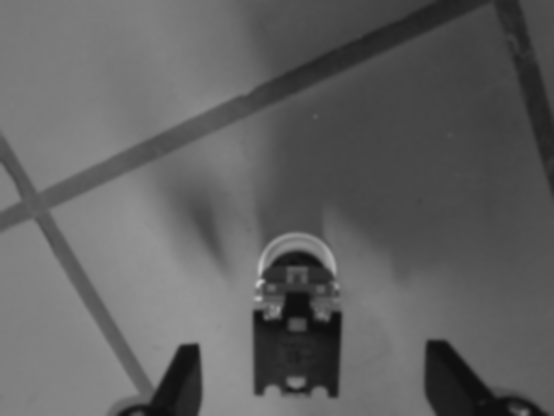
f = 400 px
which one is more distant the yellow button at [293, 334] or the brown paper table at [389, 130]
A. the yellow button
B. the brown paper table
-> B
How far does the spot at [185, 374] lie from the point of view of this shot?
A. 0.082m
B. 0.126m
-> B
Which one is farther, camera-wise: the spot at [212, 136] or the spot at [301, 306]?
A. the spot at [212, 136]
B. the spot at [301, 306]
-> A
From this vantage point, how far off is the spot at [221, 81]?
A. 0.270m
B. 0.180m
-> B
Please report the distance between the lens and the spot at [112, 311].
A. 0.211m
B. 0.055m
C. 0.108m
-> A
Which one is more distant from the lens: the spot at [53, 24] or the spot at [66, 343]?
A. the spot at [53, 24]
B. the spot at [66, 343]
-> B
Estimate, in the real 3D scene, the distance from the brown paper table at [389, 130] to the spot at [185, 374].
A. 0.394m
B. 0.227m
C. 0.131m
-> C
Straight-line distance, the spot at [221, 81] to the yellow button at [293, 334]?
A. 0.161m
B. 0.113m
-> B
